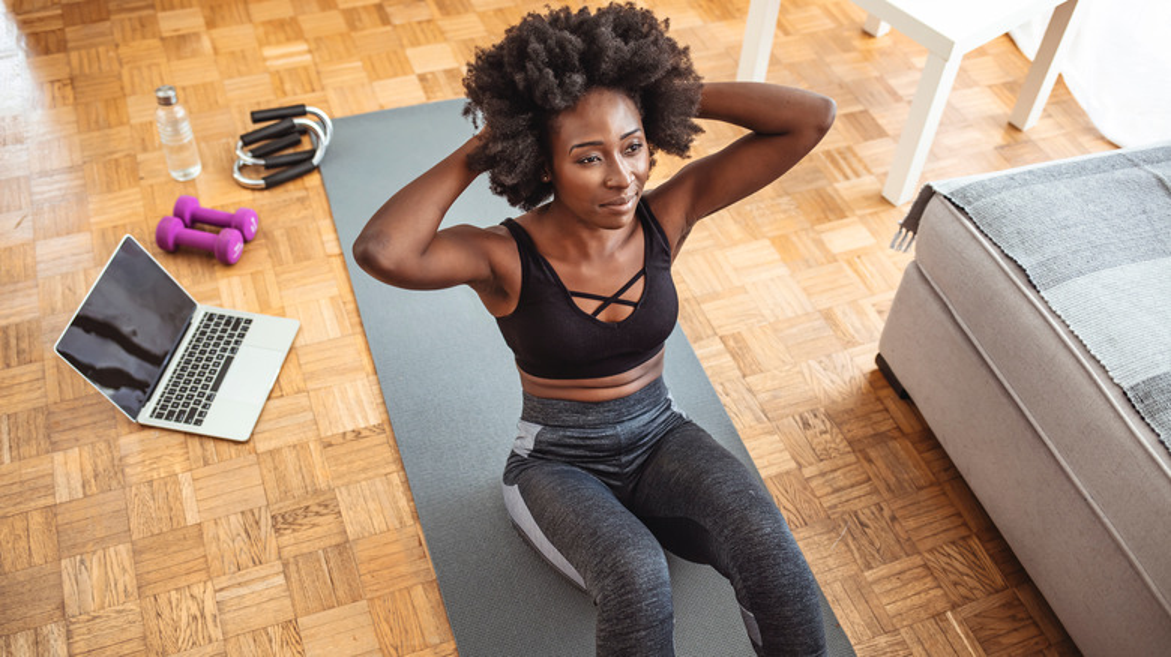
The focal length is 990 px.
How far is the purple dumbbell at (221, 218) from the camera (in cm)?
231.1
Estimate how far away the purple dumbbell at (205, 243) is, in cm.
226.6
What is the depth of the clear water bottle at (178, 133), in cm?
240.8
